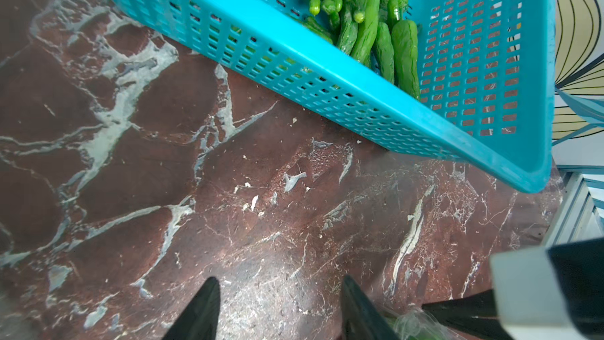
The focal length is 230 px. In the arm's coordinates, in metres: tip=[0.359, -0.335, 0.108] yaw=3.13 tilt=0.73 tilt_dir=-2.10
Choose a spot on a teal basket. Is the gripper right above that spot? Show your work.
Teal basket: at (481, 0)
Spot straight below the gripper: (232, 243)
Offset right in the image ≈ 0.227 m
Offset up in the image ≈ 0.213 m
Image right, in the arm's axes = (cos(yaw), sin(yaw)) = (cos(3.13), sin(3.13)) = (-1.000, 0.012)
Image up, in the arm's axes = (-sin(yaw), cos(yaw)) = (-0.012, -1.000)
Move = offset right × image right + offset up × image up = 0.227 × (-1.000, 0.012) + 0.213 × (-0.012, -1.000) = (-0.230, -0.210) m
Target = tip + move = (0.359, -0.335) + (-0.230, -0.210) = (0.129, -0.545) m
Length of the move = √((-0.230)² + (-0.210)²) = 0.311 m
Lined up (within 0.02 m)? 0.311 ≥ 0.02, so no
